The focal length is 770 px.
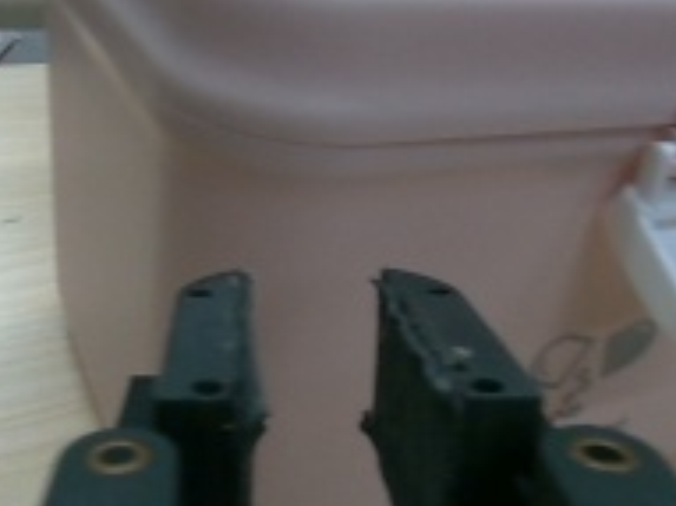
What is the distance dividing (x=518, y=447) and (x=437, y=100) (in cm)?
6.0

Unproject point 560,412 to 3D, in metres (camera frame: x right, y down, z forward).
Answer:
(0.059, 0.043, 0.214)

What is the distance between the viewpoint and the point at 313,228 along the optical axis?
0.13 m

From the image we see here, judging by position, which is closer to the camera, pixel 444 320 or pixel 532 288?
pixel 444 320

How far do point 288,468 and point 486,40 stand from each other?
0.340 feet

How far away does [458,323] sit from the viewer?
9.0 centimetres

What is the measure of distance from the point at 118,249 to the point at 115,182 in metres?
0.02

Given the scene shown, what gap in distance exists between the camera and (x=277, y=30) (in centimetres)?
10.0

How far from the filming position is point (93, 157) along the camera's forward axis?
0.608 ft

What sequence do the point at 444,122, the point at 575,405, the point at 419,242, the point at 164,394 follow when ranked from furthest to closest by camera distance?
the point at 575,405, the point at 419,242, the point at 444,122, the point at 164,394

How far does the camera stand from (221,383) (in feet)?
0.25

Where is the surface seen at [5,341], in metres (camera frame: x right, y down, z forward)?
(-0.114, 0.030, 0.252)

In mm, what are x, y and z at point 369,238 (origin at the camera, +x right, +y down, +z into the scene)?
(5, -2, 138)

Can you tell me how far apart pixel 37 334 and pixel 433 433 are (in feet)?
0.69

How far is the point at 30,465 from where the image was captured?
0.21 meters

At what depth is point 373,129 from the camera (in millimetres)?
112

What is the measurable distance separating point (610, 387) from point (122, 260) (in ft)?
0.45

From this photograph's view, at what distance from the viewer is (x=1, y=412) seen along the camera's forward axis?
223 mm

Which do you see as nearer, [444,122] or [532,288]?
[444,122]

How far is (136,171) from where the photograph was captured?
14.8cm

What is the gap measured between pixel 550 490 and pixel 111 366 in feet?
0.51

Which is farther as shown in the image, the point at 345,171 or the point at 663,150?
the point at 663,150

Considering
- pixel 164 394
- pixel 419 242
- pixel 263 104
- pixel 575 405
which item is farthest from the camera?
pixel 575 405
